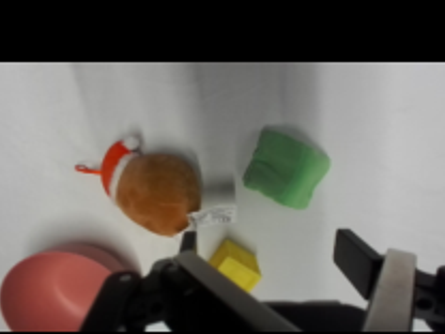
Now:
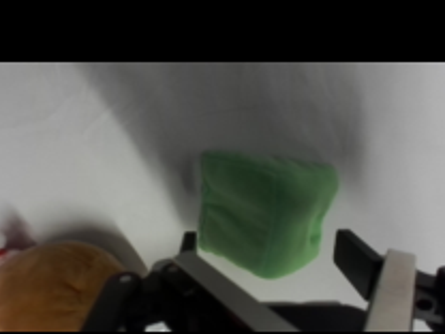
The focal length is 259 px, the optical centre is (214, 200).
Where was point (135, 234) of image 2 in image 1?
[205, 167]
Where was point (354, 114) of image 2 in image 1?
[339, 134]
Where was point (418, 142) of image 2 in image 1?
[366, 157]
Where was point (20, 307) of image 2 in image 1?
[158, 175]
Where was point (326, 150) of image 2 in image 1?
[321, 149]
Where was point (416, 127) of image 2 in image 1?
[366, 149]
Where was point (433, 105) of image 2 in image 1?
[376, 141]
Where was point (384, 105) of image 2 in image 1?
[354, 134]
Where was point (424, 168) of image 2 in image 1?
[366, 172]
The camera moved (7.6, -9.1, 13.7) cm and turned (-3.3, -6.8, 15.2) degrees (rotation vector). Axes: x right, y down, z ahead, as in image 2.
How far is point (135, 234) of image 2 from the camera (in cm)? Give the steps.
Same point in image 1: (205, 167)
Lens distortion: small
Without the rotation = (205, 167) rotated by (3.3, 6.8, -15.2) degrees = (225, 151)
Disparity in x = 225 - 135 = 90 px
Pixels from centre = 225 - 214 = 11 px
Depth = (focal length · move right - pixels from centre · move ahead) / disparity = (259 · 7.6 - 11 · 13.7) / 90 = (1968.4 - 150.7) / 90 = 1817.7 / 90 = 20.2 cm
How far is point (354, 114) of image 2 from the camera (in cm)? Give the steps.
Same point in image 1: (339, 134)
Lens distortion: small
Without the rotation = (339, 134) rotated by (3.3, 6.8, -15.2) degrees = (356, 76)
Disparity in y = 76 - 114 = -38 px
Pixels from centre = 76 - 200 = -124 px
Depth = (focal length · move down - pixels from centre · move ahead) / disparity = (259 · (-9.1) - (-124) · 13.7) / (-38) = (-2356.9 - (-1698.8)) / (-38) = -658.1 / (-38) = 17.3 cm
